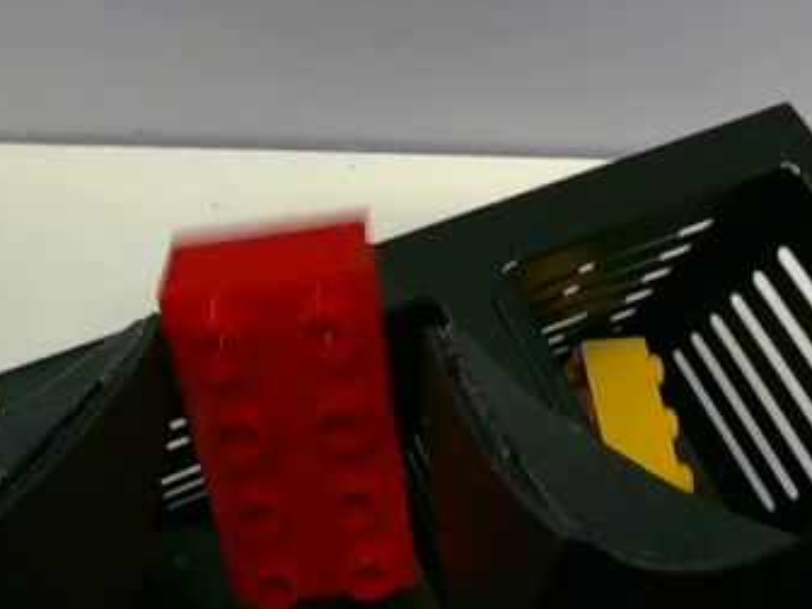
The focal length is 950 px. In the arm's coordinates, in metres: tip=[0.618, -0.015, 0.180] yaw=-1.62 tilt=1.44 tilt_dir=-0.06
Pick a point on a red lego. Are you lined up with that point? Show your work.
Red lego: at (274, 317)
Where the gripper would land if lowered vertically: (295, 340)
Offset right in the image ≈ -0.004 m
Offset up in the image ≈ -0.004 m
Image right, in the arm's axes = (cos(yaw), sin(yaw)) = (cos(-1.62), sin(-1.62)) = (-0.049, -0.999)
Image up, in the arm's axes = (-sin(yaw), cos(yaw)) = (0.999, -0.049)
Move = offset right × image right + offset up × image up = -0.004 × (-0.049, -0.999) + (-0.004) × (0.999, -0.049) = (-0.004, 0.004) m
Target = tip + move = (0.618, -0.015) + (-0.004, 0.004) = (0.614, -0.011) m
Distance to move = √((-0.004)² + 0.004²) = 0.006 m
Lined up (within 0.02 m)? 0.006 < 0.02, so yes
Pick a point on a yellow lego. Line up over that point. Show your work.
Yellow lego: at (612, 373)
Where the gripper would land if lowered vertically: (295, 340)
Offset right in the image ≈ 0.089 m
Offset up in the image ≈ 0.041 m, after correcting for the viewing angle (in raw pixels, the point is below the landing spot)
Image right, in the arm's axes = (cos(yaw), sin(yaw)) = (cos(-1.62), sin(-1.62)) = (-0.049, -0.999)
Image up, in the arm's axes = (-sin(yaw), cos(yaw)) = (0.999, -0.049)
Move = offset right × image right + offset up × image up = 0.089 × (-0.049, -0.999) + 0.041 × (0.999, -0.049) = (0.037, -0.091) m
Target = tip + move = (0.618, -0.015) + (0.037, -0.091) = (0.655, -0.106) m
Distance to move = √(0.037² + (-0.091)²) = 0.098 m
Lined up before the move (within 0.02 m)? 0.098 ≥ 0.02, so no
